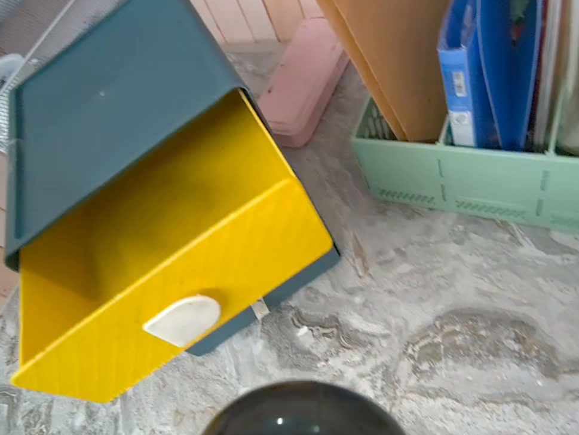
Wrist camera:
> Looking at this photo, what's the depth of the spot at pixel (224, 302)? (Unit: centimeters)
23.7cm.
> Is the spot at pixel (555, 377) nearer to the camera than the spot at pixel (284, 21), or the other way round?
The spot at pixel (555, 377).
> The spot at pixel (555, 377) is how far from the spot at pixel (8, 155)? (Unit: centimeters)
45.5cm.
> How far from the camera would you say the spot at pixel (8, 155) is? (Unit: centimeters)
33.1cm.
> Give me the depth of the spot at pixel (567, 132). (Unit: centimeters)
32.7cm.
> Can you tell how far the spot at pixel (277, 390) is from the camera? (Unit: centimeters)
7.7cm.
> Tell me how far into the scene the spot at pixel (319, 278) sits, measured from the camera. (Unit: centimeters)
41.7cm.
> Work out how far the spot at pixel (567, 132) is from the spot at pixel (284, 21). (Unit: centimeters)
47.2cm.
